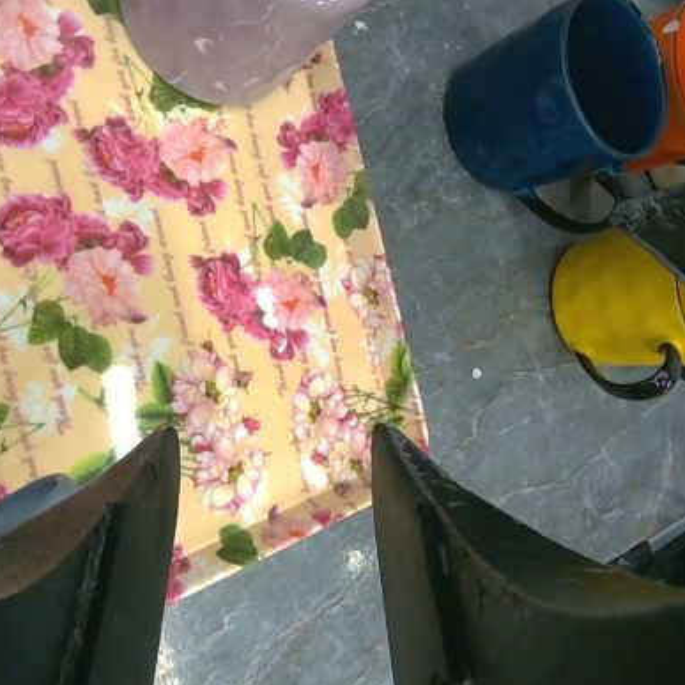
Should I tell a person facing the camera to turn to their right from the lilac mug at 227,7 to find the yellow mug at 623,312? no
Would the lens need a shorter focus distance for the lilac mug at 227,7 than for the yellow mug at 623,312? yes
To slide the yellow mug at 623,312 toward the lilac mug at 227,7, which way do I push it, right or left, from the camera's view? left
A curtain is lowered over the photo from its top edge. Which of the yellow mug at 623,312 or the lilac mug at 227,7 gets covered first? the lilac mug
